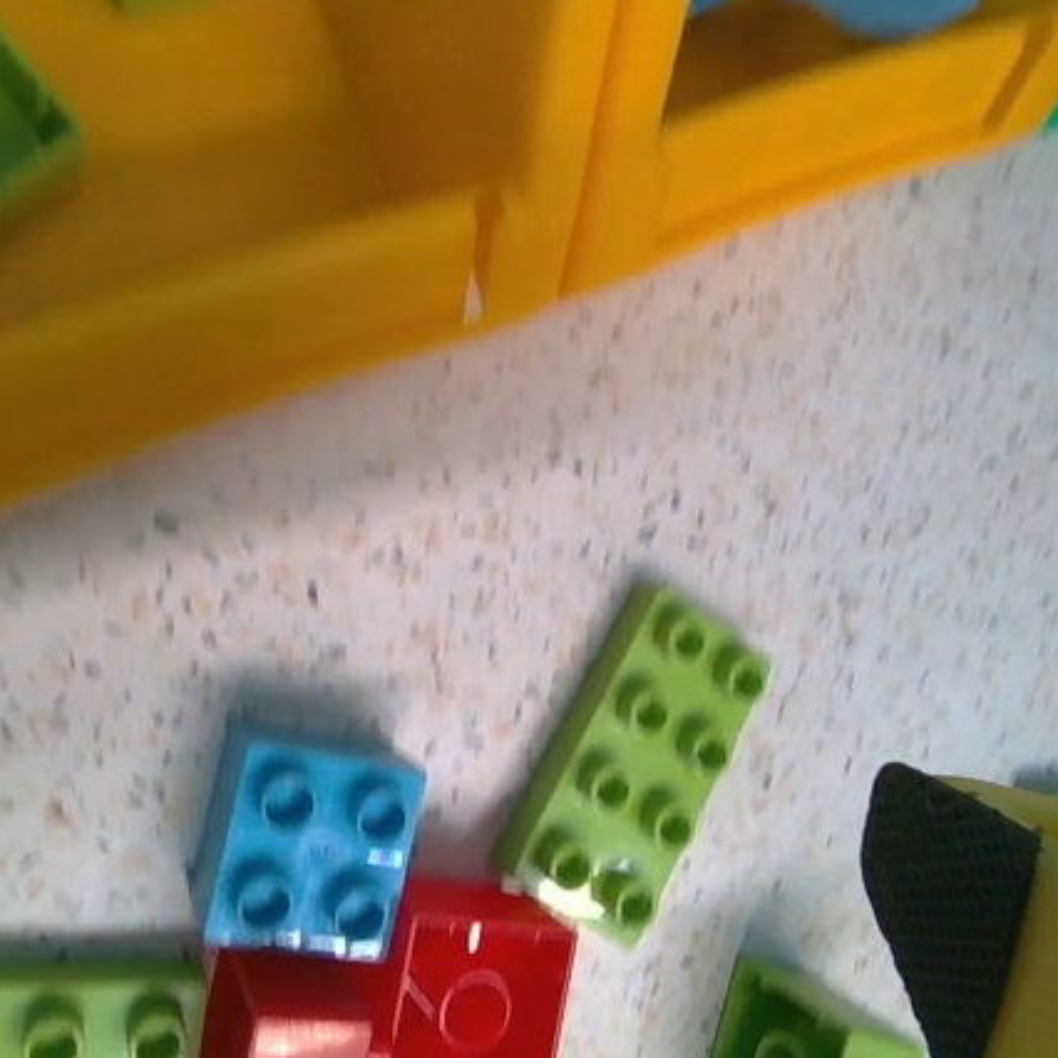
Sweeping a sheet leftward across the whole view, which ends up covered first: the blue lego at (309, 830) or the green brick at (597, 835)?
The green brick
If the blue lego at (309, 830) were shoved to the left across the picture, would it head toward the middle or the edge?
The edge
